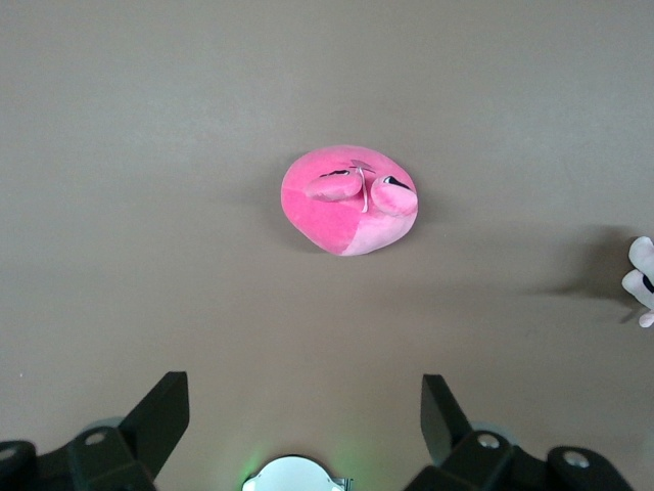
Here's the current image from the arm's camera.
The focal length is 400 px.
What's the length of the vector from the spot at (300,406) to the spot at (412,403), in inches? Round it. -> 8 in
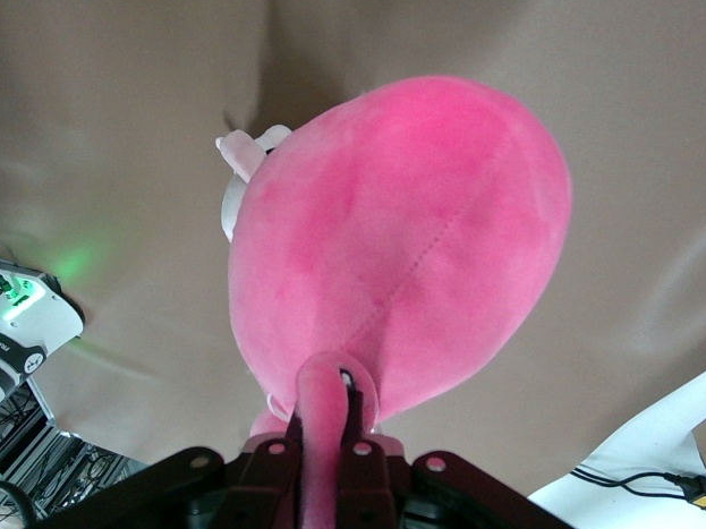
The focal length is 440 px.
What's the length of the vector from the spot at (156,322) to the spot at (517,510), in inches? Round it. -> 32 in
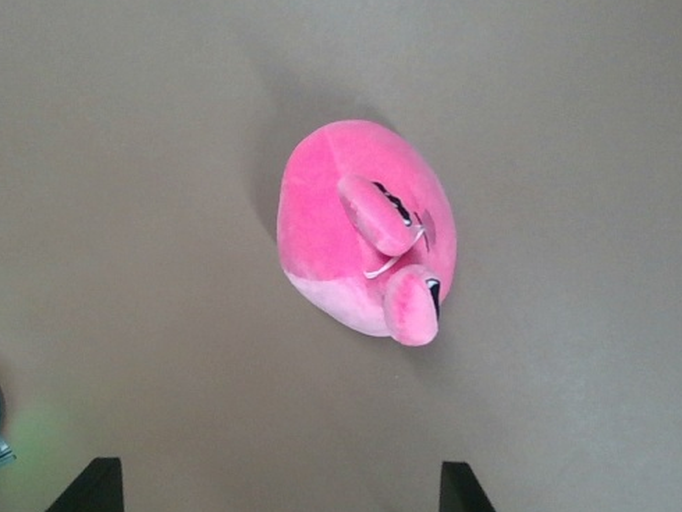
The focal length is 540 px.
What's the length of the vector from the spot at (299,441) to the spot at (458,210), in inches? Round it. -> 12 in
